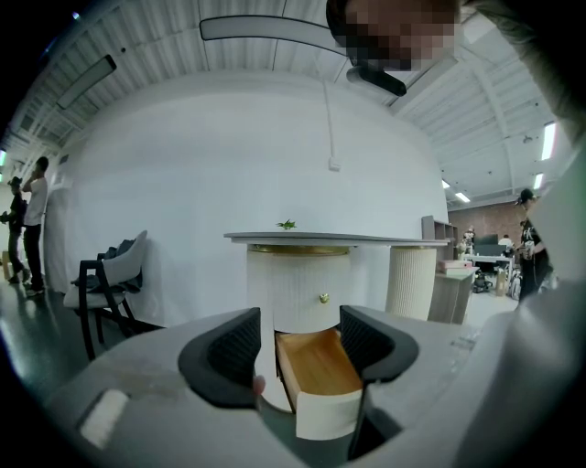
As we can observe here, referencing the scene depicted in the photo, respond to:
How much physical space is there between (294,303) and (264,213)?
623 mm

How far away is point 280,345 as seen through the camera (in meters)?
0.364

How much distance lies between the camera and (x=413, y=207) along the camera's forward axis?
1.162 metres

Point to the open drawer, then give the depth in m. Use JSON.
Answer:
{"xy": [315, 361], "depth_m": 0.381}

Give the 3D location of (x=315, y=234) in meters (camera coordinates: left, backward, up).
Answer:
(-0.035, -0.262, 0.004)

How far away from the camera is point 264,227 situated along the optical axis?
0.830 m

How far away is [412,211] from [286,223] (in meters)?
1.316

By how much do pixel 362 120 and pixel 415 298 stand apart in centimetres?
161.3

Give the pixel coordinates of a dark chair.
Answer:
(110,283)

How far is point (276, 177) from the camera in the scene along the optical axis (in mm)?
861

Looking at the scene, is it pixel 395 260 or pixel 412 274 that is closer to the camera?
pixel 412 274

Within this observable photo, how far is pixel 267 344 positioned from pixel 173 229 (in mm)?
861

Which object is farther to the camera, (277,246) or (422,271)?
(422,271)

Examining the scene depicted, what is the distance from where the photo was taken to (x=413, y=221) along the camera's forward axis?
114.9 cm

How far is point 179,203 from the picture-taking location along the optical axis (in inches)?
28.21

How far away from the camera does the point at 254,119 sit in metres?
0.840

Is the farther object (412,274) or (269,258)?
(412,274)

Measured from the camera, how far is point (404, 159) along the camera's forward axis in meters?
1.183

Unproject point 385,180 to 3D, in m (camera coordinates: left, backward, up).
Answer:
(-0.796, -1.078, 0.511)
